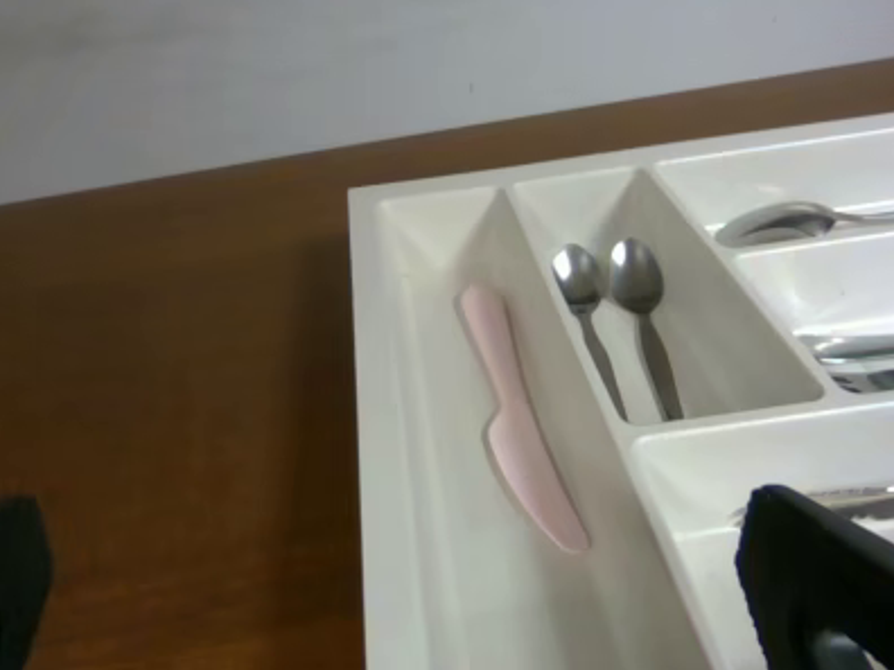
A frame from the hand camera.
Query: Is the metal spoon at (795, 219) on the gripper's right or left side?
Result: right
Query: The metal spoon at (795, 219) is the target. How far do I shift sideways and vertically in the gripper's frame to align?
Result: right by 0.233 m and down by 0.090 m
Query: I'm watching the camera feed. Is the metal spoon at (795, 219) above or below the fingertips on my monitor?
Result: above
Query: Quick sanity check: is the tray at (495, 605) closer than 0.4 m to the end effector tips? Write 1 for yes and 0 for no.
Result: 1
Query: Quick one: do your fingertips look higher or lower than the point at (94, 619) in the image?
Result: higher
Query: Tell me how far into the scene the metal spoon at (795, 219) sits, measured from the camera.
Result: around 0.429 m
